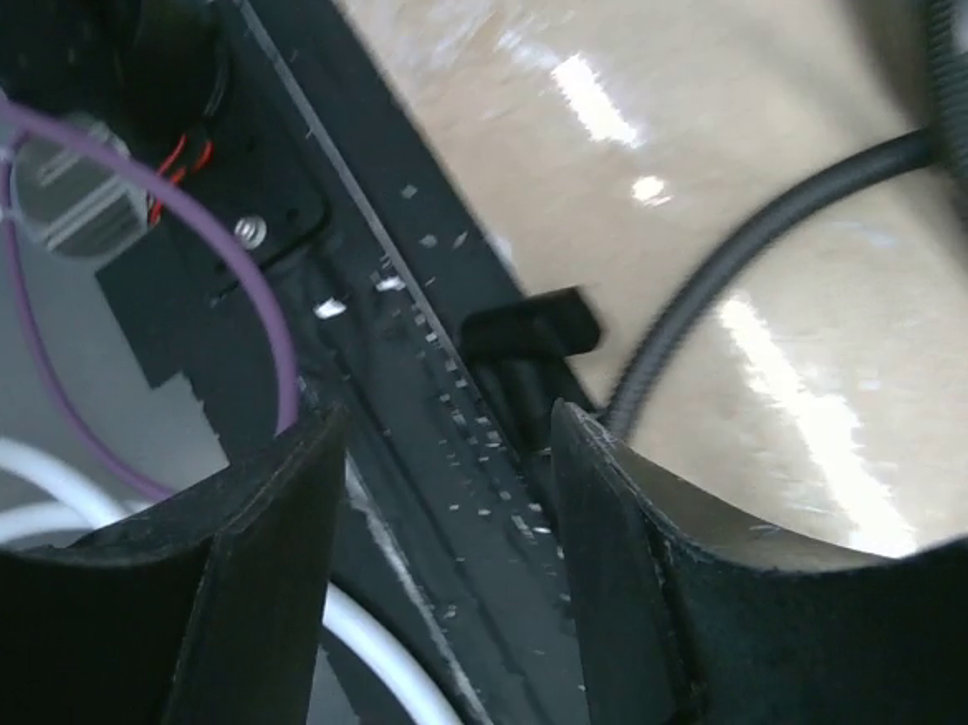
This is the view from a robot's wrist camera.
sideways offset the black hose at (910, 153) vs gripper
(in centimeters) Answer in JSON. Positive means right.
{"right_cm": 16.8}

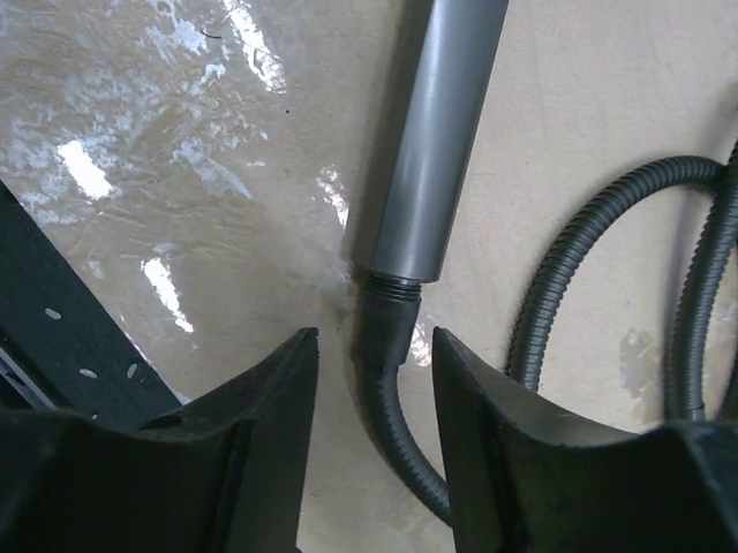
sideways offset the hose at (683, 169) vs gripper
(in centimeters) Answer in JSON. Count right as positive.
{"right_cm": 13.8}

